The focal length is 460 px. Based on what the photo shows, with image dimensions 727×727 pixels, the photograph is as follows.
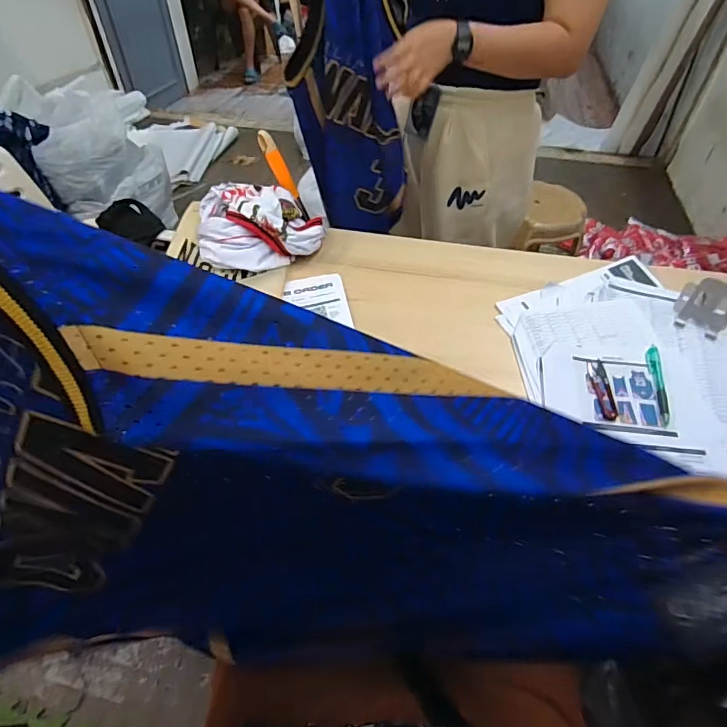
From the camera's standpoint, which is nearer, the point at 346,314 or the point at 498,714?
the point at 498,714

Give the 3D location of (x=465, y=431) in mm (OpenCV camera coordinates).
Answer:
(50, 34, 225)

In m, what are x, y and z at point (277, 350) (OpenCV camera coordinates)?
(-0.040, -0.006, 0.215)

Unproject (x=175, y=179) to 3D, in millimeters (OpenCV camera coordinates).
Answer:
(-975, -952, 2374)

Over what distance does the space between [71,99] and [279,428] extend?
7.980 feet

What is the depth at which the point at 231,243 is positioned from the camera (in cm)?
81.0

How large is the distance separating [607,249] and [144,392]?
2096 mm

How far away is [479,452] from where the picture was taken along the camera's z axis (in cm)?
22.1

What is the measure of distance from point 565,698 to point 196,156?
281.6cm

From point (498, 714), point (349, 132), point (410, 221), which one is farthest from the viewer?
point (410, 221)

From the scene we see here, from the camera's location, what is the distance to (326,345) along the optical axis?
22.1 centimetres

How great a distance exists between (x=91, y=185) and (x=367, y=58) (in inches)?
57.90

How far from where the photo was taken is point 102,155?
69.06 inches

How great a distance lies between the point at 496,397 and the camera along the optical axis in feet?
0.795

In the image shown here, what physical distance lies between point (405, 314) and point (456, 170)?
0.369 metres

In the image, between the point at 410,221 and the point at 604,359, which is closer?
the point at 604,359

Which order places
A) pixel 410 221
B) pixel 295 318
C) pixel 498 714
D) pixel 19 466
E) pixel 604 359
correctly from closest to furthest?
pixel 295 318 → pixel 19 466 → pixel 498 714 → pixel 604 359 → pixel 410 221

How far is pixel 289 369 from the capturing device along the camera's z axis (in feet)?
0.699

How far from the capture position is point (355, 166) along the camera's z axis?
85.4 centimetres

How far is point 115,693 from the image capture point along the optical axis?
38.14 inches

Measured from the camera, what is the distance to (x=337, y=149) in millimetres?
839

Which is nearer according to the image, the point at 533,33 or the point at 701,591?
the point at 701,591

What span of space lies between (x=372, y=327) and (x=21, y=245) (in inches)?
22.67
